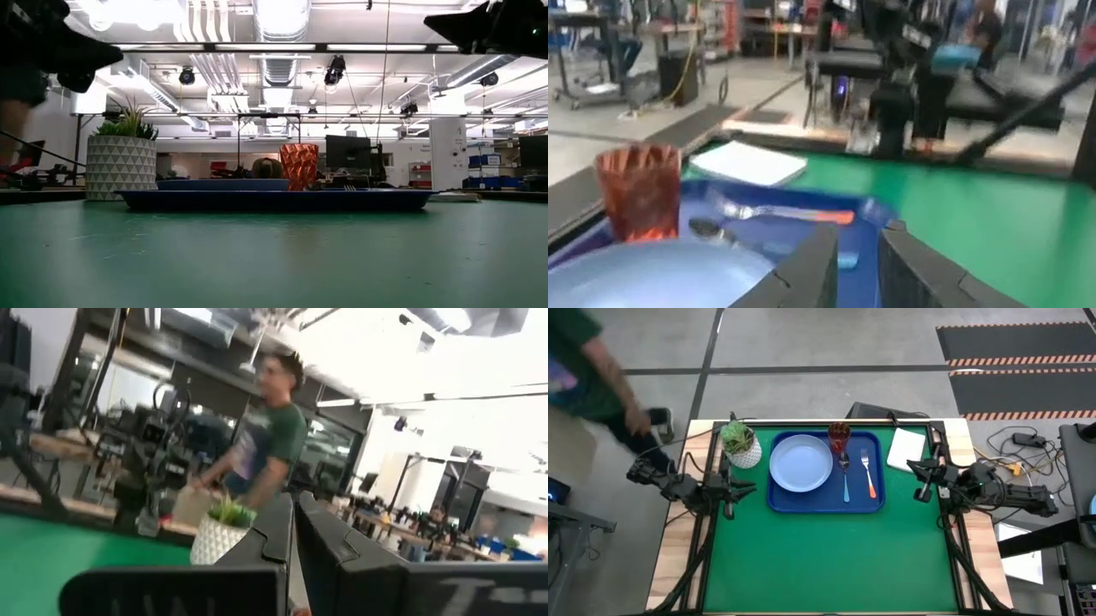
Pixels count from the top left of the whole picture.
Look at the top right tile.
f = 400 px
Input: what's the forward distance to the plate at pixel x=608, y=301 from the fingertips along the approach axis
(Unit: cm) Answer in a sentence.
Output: The approach-axis offset between the TCP and the plate at pixel x=608, y=301 is 21.9 cm.
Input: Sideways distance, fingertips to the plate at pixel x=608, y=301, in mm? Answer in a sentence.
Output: With respect to the gripper tips, the lateral displacement of the plate at pixel x=608, y=301 is 217 mm to the left.
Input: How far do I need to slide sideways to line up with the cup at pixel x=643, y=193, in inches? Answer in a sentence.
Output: Taken left-right from the claw, the cup at pixel x=643, y=193 is located 8.1 in to the left.
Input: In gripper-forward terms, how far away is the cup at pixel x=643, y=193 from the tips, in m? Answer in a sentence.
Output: The cup at pixel x=643, y=193 lies ahead of the gripper tips, along the gripper axis, by 0.307 m.
